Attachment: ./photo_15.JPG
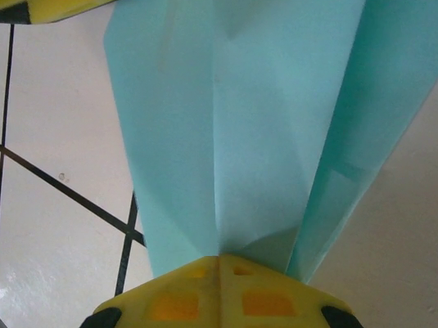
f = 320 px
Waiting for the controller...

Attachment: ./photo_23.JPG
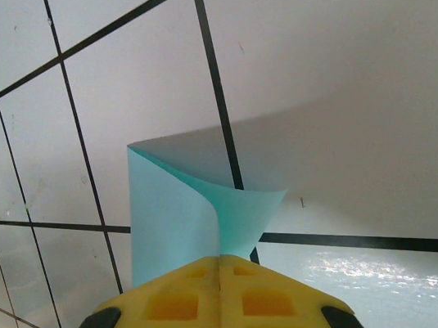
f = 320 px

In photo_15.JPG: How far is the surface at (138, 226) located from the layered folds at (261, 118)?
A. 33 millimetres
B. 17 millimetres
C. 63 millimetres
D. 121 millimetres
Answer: C.
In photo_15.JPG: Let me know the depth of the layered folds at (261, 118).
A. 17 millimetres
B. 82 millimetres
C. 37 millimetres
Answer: B.
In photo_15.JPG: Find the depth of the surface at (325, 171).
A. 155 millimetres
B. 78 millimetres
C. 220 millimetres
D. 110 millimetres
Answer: B.
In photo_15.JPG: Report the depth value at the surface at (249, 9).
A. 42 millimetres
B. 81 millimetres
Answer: B.
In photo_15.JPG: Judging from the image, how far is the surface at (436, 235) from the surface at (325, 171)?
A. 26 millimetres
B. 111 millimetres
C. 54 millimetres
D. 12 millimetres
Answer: A.
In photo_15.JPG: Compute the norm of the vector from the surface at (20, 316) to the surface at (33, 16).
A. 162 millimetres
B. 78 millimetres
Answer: A.
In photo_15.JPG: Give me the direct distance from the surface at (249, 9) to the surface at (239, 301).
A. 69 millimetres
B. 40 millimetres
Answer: A.
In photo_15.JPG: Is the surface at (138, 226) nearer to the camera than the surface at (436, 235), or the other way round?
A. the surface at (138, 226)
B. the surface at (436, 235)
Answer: B.
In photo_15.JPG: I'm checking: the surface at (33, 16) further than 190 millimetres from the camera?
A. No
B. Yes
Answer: A.
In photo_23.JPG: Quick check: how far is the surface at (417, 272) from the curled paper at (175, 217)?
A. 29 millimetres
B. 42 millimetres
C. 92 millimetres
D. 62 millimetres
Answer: C.
